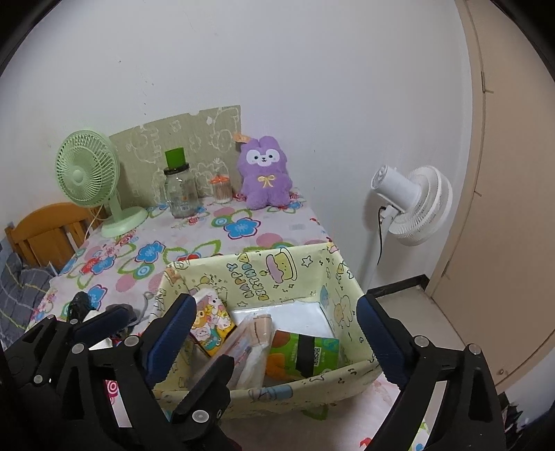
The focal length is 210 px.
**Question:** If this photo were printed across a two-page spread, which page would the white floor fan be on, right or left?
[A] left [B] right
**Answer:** B

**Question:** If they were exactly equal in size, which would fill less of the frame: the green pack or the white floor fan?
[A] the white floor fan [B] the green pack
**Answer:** A

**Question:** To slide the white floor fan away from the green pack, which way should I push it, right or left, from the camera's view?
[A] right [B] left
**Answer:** A

